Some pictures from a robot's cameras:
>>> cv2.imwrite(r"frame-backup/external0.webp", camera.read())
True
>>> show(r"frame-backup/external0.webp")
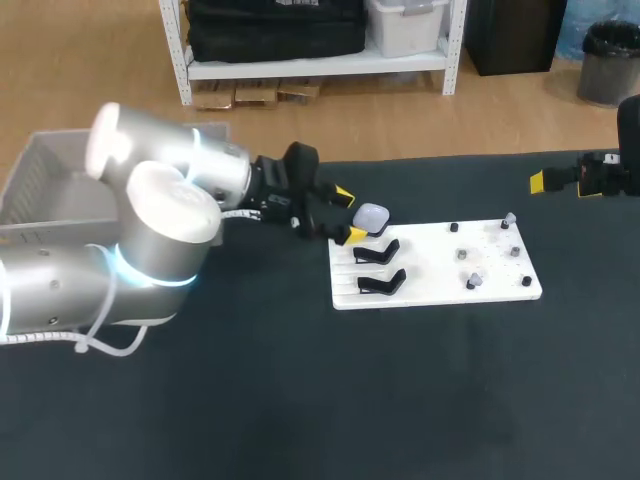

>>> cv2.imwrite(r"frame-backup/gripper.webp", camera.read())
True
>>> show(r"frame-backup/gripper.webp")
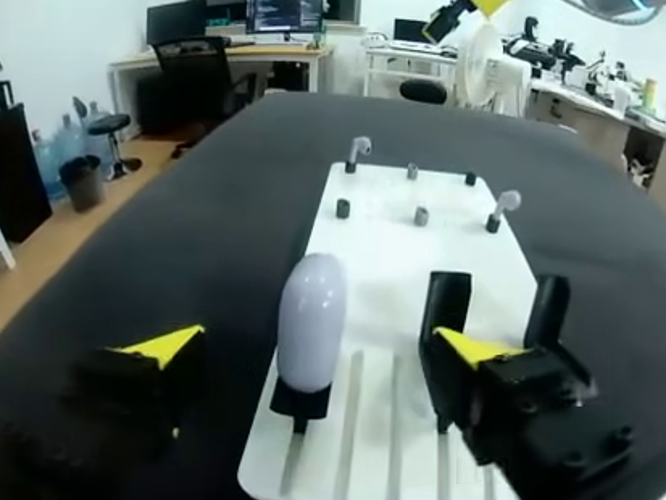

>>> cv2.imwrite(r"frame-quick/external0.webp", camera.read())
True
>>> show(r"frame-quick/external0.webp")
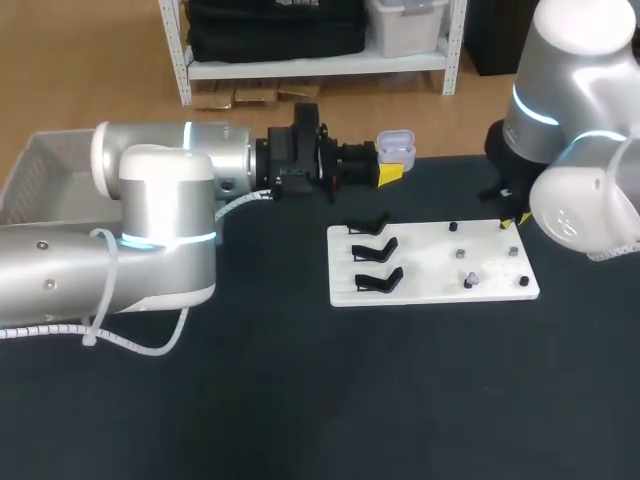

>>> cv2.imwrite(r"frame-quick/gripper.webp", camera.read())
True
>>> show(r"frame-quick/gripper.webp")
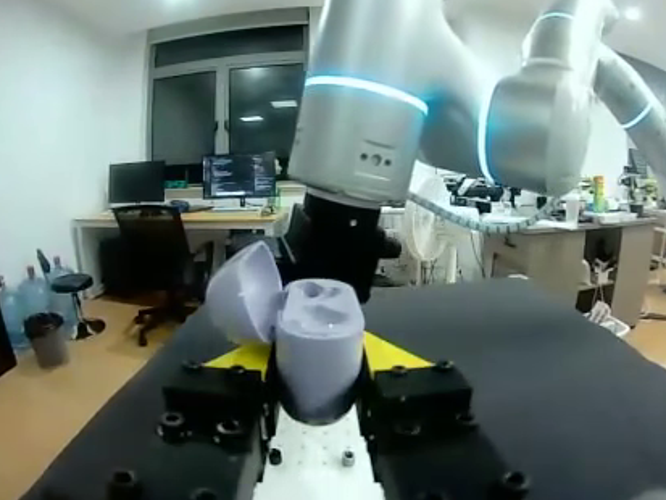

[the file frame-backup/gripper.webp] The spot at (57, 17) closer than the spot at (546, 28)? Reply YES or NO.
YES

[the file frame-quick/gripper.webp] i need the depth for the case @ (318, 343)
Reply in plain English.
The camera is 0.3 feet from the case @ (318, 343).

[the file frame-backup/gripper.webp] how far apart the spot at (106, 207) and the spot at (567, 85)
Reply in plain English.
Close to 9.3 feet.

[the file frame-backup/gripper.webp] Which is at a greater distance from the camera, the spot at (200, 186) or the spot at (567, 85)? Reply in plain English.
The spot at (567, 85).

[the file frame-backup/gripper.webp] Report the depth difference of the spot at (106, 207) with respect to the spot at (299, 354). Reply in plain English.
The spot at (106, 207) sits 5.0 feet further back.

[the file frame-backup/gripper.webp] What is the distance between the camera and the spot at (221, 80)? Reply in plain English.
The spot at (221, 80) sits about 5.2 feet away.

